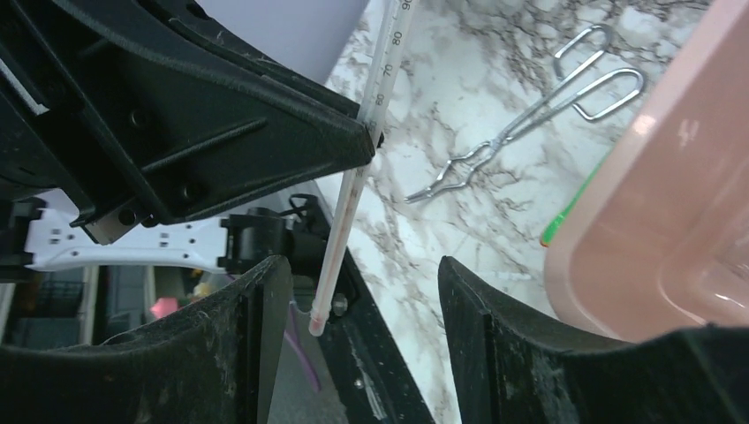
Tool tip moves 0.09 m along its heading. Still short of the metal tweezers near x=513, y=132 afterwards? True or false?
true
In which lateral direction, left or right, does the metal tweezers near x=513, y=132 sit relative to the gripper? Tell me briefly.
Relative to the gripper, the metal tweezers near x=513, y=132 is on the right.
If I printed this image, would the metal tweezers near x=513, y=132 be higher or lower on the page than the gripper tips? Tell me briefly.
In the image, the metal tweezers near x=513, y=132 appears higher than the gripper tips.
